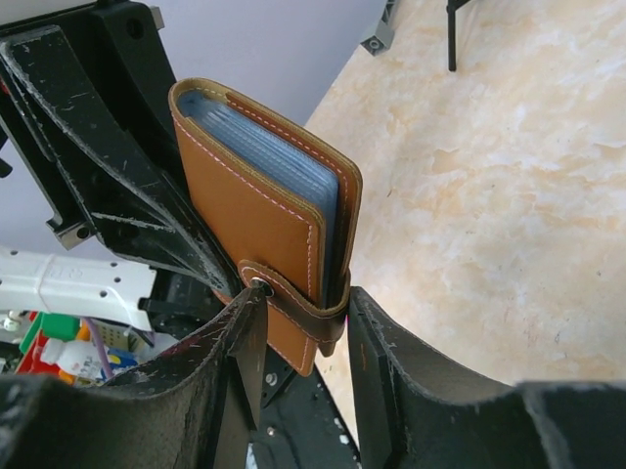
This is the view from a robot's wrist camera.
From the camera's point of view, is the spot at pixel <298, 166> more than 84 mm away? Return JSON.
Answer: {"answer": true}
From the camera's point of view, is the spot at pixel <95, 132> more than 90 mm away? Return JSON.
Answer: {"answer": true}
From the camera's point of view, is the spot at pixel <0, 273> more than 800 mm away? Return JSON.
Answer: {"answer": false}
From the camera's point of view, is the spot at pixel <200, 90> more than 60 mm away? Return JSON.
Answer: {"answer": true}
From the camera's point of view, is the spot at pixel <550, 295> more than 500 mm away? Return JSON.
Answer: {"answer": false}
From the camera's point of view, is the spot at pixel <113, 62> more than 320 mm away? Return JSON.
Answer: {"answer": false}
